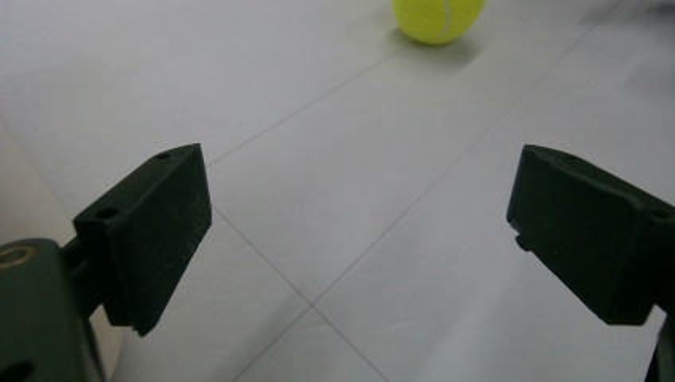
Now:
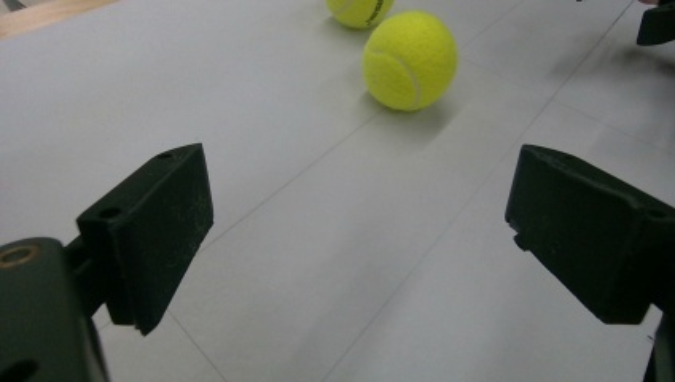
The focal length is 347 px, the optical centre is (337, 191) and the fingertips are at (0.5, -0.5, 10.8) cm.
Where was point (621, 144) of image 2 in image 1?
[651, 81]
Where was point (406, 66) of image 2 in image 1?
out of view
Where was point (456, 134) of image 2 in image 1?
[483, 66]
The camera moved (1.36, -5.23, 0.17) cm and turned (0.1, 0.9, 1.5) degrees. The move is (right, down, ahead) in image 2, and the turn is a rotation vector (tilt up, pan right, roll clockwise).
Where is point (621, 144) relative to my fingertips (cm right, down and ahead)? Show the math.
Same point in image 1: (651, 81)
Lens distortion: small
Without the rotation = (651, 81) rotated by (-0.1, -0.9, -1.5) degrees = (638, 75)
Shift in y = 75 - 144 = -69 px
Pixels from centre = 75 - 191 = -116 px
Depth = (focal length * move down - pixels from centre * move ahead) / shift = (347 * (-5.23) - (-116) * 0.17) / (-69) = (-1814.81 - (-19.72)) / (-69) = -1795.09 / (-69) = 26.0 cm
Right of the camera ~ 21.6 cm
Down from the camera ~ -3.6 cm
From the fingertips = (right, down, depth) - fingertips = (21.6, -3.6, 26.0) - (0.5, -0.5, 10.8) = (21.1, -3.1, 15.2) cm
Would the fingertips close on that exact spot? no
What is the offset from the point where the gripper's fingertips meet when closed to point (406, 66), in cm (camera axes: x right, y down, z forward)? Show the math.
Same point in image 1: out of view, so can't triangulate
Depth by eye ~ 22.0 cm
Right of the camera = (x - centre x) * depth / focal length = (406 - 337) * 22.0 / 347 = 4.4 cm
Down from the camera = (y - centre y) * depth / focal length = (66 - 191) * 22.0 / 347 = -7.9 cm
From the fingertips = (right, down, depth) - fingertips = (4.4, -7.9, 22.0) - (0.5, -0.5, 10.8) = (3.9, -7.4, 11.2) cm
Would the fingertips close on that exact spot? no
